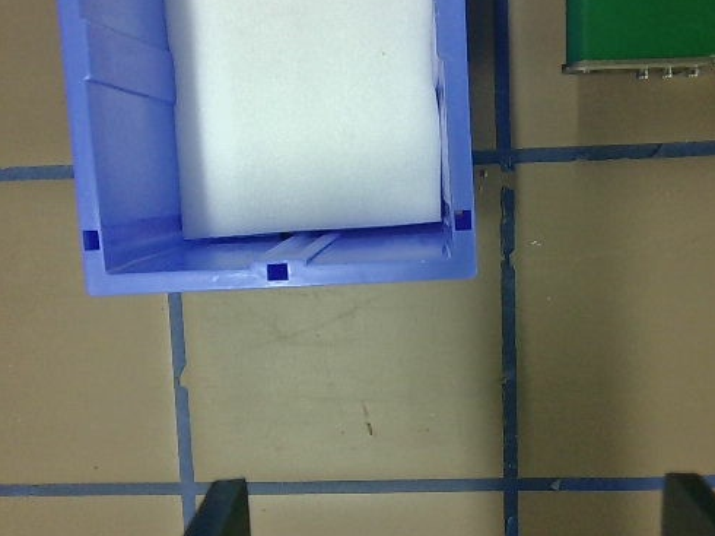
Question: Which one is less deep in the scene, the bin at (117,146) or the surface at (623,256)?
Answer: bin at (117,146)

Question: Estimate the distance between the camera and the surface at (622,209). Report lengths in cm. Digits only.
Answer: 45.2

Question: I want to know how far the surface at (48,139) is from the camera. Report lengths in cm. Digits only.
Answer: 49.2

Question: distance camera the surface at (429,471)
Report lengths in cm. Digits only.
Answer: 49.6

